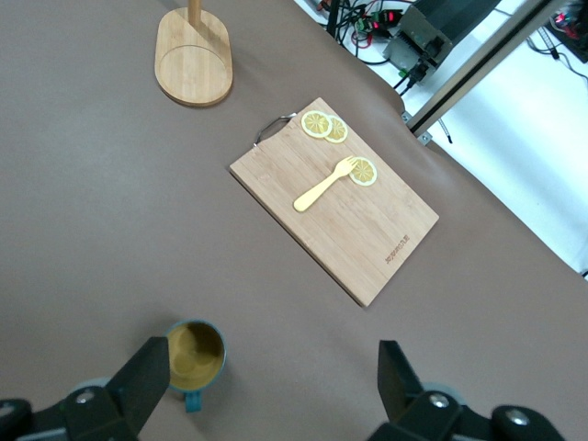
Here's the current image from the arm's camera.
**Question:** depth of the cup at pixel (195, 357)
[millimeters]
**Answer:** The camera is separated from the cup at pixel (195, 357) by 470 millimeters.

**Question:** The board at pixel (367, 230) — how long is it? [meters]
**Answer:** The longest measurement of the board at pixel (367, 230) is around 0.349 meters.

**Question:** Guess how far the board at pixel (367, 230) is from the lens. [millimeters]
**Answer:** From the viewpoint of this photo, the board at pixel (367, 230) is 631 millimeters away.

